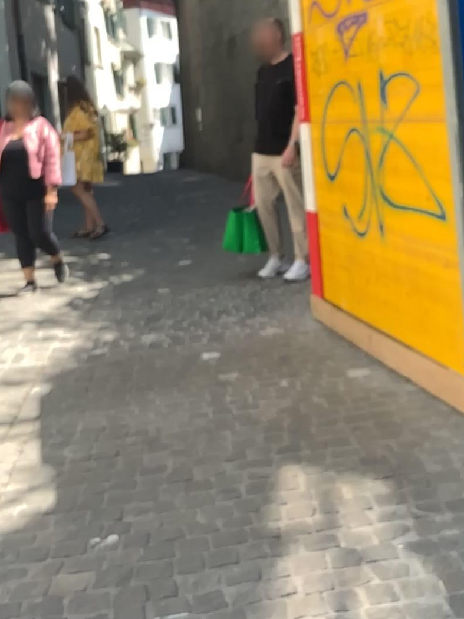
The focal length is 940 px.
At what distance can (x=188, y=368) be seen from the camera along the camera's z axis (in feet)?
15.5

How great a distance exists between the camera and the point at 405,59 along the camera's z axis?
3765 mm

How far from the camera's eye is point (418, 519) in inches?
113

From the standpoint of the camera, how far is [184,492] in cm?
329

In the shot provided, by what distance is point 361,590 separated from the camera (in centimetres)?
253

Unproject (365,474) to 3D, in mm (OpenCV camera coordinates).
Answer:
(454, 560, 3247)

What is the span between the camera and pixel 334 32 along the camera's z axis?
14.8ft

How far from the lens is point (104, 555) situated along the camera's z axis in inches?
114

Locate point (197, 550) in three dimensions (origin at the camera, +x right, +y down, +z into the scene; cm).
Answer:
(-10, 71, 287)

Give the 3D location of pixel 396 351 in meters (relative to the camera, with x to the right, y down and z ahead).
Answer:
(0.75, 0.19, 4.33)

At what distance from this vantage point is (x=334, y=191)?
4.85m

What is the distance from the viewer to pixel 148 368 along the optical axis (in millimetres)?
4806
